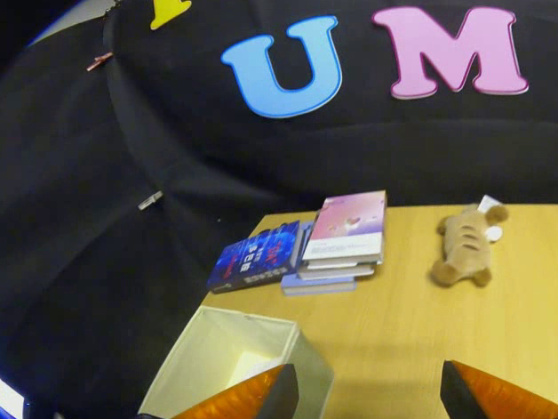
- pixel (123, 274) vs the brown plush toy located at (465, 246) closest: the brown plush toy located at (465, 246)
- the storage box located at (220, 359) observed depth: 18.3 in
- estimated depth of pixel (489, 62): 19.5 in
- camera-to-pixel (222, 418) distance: 3.3 in
